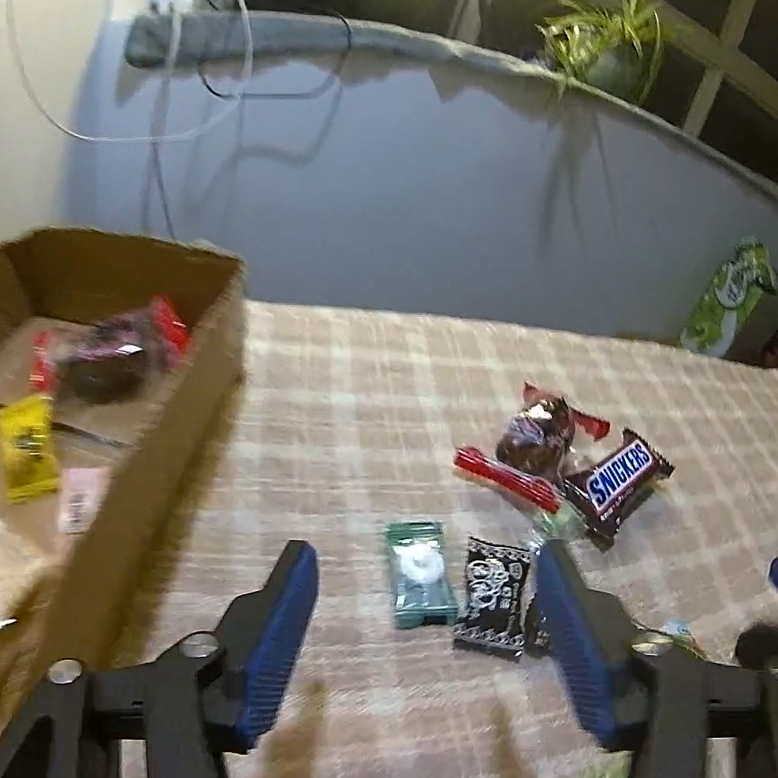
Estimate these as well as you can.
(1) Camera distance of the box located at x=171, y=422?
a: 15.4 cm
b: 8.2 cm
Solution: a: 15.4 cm
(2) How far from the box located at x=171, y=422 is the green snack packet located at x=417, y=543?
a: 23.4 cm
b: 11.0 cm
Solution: b: 11.0 cm
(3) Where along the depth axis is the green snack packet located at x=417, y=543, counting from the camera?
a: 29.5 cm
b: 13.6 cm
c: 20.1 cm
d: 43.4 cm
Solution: c: 20.1 cm
